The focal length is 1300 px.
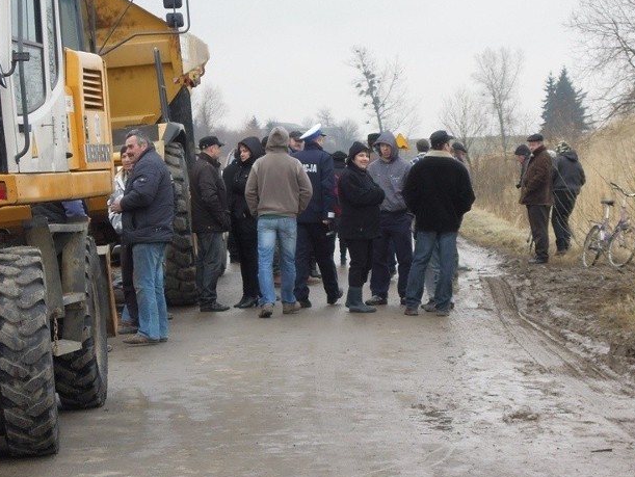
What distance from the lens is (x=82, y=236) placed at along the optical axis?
8.37 metres

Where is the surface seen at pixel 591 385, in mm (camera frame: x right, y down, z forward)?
(1975, 1055, 9364)

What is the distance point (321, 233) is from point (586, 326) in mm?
3460

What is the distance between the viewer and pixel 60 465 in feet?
23.1

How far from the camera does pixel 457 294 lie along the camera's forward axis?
15.9 metres

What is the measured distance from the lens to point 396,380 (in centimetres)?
962

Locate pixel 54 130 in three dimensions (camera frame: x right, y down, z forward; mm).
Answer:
(-1583, -651, 7865)

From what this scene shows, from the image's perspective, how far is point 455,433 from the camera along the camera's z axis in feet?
25.0

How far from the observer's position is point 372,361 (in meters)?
10.6

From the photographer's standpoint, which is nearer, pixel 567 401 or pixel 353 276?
pixel 567 401

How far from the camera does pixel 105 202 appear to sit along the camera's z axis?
12.1 metres

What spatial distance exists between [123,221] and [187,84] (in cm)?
508

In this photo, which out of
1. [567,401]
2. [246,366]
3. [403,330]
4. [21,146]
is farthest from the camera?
[403,330]

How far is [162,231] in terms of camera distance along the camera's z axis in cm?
1177

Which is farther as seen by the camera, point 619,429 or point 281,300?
point 281,300

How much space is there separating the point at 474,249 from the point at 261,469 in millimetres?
17385

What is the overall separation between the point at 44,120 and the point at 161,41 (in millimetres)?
8766

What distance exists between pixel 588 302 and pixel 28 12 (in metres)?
8.12

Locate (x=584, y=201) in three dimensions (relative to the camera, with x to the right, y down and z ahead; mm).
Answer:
(4527, -633, 21982)

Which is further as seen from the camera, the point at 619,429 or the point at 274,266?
the point at 274,266

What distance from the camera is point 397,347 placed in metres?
11.4

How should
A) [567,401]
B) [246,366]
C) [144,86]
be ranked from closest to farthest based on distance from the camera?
[567,401] → [246,366] → [144,86]

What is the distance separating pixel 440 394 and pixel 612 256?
8.86 meters
